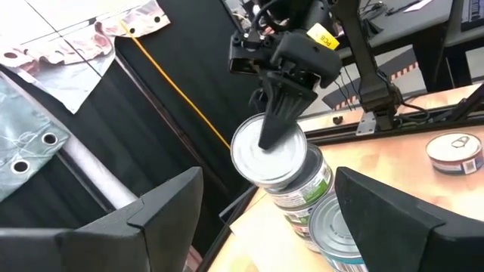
<question>Considering only straight-line distance, is the green-labelled tuna tin at pixel <295, 197> within 0.46 m of the gripper's fingertips? Reply YES or NO.</question>
<answer>YES</answer>
<question>the move from the silver tin at pixel <269, 167> to the green-labelled tuna tin at pixel <295, 197> in camera left/right, up/down, forward/back?</question>
<answer>0.031 m to the right, then 0.036 m down, then 0.010 m forward</answer>
